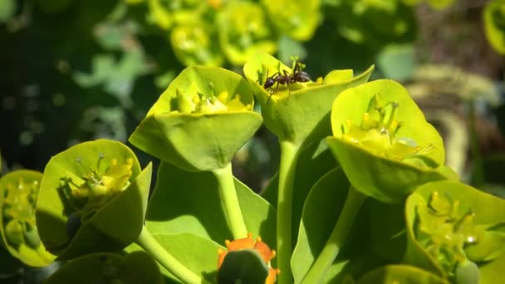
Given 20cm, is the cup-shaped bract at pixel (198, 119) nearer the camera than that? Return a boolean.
true
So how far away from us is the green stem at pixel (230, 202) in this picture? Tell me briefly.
11.7cm, roughly.
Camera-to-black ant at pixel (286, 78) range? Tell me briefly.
About 12.4cm from the camera.
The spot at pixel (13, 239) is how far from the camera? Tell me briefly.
Approximately 13.2cm.
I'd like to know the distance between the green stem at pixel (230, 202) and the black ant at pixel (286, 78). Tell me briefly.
Around 1.7cm.
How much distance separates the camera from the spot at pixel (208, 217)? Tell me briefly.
I'd estimate 12.3cm.
